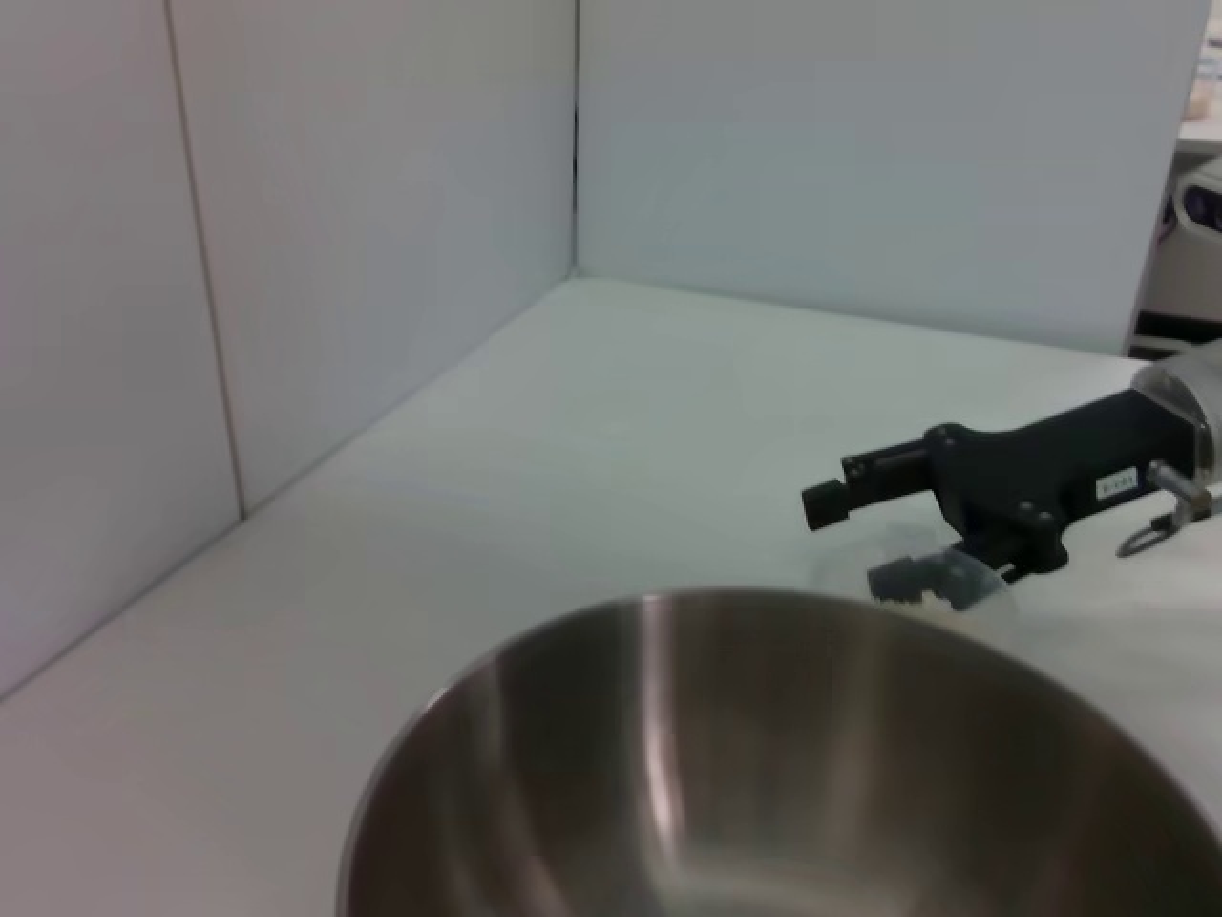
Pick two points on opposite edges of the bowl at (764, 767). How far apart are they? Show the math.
Actual span ≈ 21.5 cm
Edges: (388, 752), (1148, 752)
Span in pixels = 1148 - 388 = 760 px
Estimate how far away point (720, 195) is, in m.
0.829
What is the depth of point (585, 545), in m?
0.565
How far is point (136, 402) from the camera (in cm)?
49.7
